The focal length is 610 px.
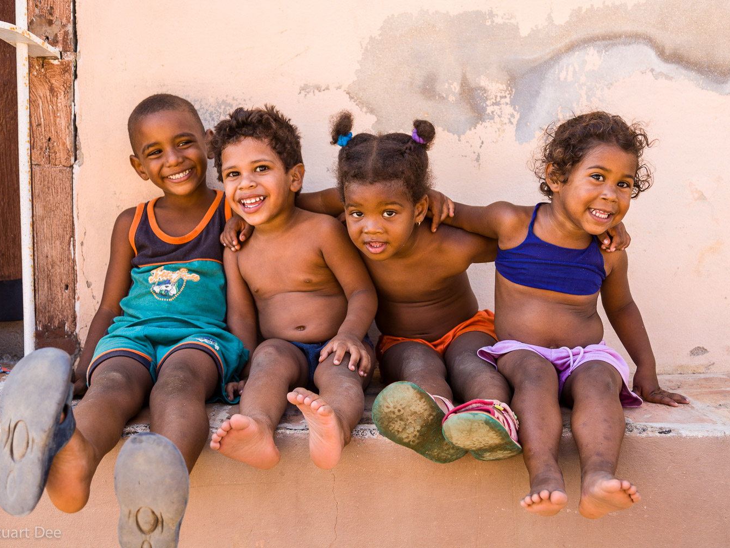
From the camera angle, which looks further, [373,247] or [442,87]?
[442,87]

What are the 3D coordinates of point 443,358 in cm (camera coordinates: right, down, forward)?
(32, 35, 249)

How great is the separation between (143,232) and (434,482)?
1.63 metres

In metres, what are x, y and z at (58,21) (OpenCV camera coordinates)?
(-1.41, -1.16, 2.81)

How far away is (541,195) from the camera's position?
2.96 m

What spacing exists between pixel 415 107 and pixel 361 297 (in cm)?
106

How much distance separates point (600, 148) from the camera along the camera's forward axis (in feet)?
7.14

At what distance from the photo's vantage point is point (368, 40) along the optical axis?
114 inches

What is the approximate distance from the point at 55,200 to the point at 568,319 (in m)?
2.37

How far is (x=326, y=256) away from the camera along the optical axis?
8.10ft

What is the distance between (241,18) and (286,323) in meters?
1.50

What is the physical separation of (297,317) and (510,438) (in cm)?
108

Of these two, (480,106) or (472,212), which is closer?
(472,212)

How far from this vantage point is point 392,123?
293cm

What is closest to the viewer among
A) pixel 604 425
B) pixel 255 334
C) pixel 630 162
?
pixel 604 425

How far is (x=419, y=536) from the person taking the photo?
2009 millimetres

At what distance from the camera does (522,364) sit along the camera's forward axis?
2.11m

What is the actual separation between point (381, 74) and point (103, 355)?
5.77 ft

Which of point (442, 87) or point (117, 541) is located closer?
point (117, 541)

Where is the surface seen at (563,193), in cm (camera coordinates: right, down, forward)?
(74, -30, 226)

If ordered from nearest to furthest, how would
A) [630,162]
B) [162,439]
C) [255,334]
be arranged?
[162,439]
[630,162]
[255,334]

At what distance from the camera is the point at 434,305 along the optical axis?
101 inches

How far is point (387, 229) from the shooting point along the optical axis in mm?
2249
